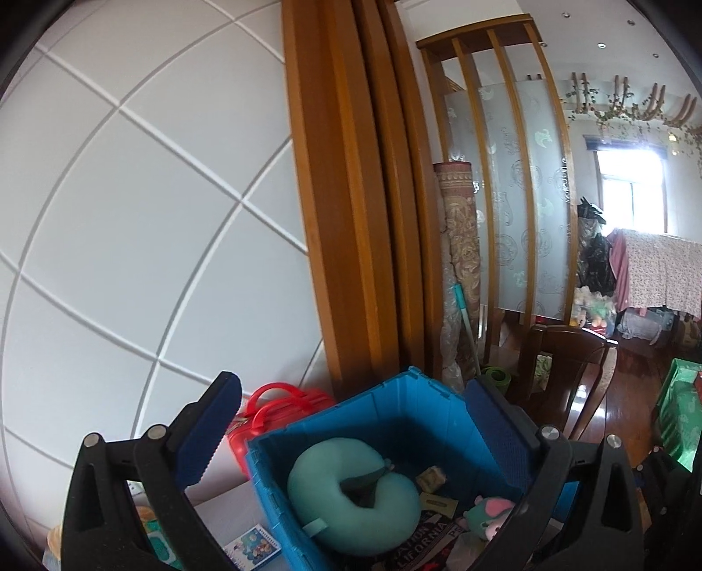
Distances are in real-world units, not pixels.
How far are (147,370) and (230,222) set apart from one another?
1.287 ft

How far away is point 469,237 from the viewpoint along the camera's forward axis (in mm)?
989

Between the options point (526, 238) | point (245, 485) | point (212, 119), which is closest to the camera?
point (212, 119)

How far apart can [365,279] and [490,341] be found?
1070 millimetres

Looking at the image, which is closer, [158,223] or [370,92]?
[158,223]

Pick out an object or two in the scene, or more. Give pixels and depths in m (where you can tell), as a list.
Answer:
- pillow (351,500)
- red case (271,417): 0.573 m
- crate (394,408): 0.590 m
- wooden pillar (351,219): 0.676 m

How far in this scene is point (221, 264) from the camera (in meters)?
0.567

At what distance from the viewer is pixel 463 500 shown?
46.2 centimetres

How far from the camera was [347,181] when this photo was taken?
655 millimetres

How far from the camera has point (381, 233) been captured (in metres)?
0.690

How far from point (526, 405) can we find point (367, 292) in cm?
103.6

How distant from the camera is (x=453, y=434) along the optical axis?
48.6cm

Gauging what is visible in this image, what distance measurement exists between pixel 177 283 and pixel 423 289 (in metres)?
0.727

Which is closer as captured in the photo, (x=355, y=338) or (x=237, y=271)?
(x=237, y=271)

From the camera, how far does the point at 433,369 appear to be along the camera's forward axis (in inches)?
38.26

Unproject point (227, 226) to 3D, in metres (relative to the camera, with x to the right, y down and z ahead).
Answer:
(-0.280, -0.160, 0.562)

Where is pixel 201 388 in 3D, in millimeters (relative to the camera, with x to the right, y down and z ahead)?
(-361, 223, 557)

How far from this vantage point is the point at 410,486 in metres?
0.430
